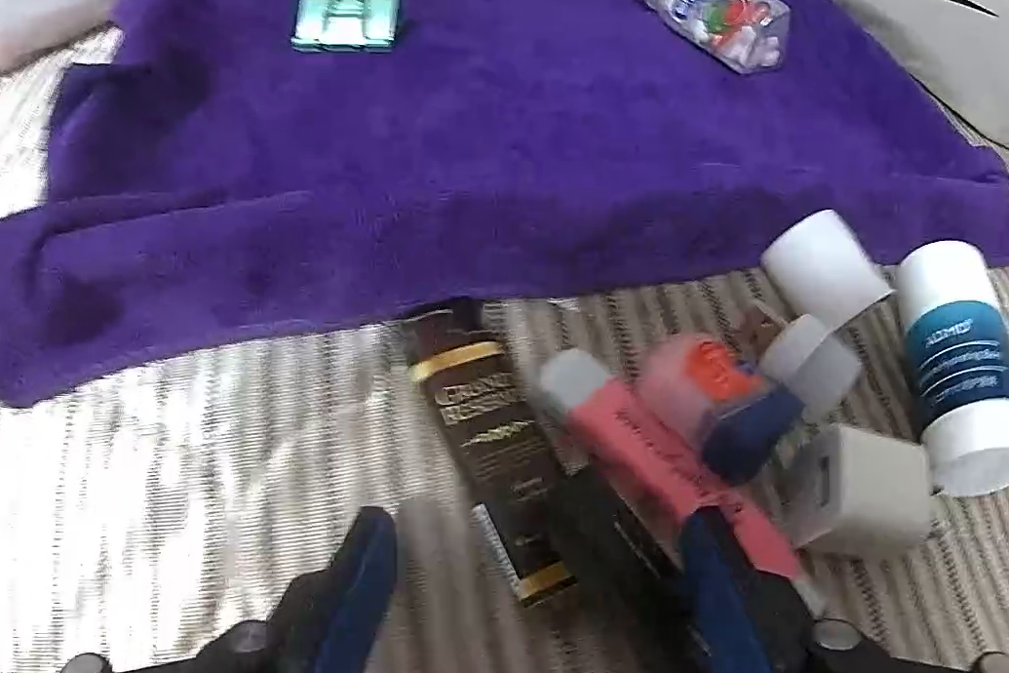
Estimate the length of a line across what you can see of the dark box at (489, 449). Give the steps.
Actual size ≈ 2.0 cm
Opposite edges: (457, 464), (540, 428)
Size in pixels = √((540 - 457)² + (464 - 428)²) = 90 px
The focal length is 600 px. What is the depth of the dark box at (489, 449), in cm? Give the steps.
Distance = focal length × actual size / size in pixels = 600 × 2.0 / 90 = 13.3 cm
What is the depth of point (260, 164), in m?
0.175
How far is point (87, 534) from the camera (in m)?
0.116
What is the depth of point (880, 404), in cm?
16.2
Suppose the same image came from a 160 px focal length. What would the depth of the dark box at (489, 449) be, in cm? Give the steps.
Distance = focal length × actual size / size in pixels = 160 × 2.0 / 90 = 3.6 cm
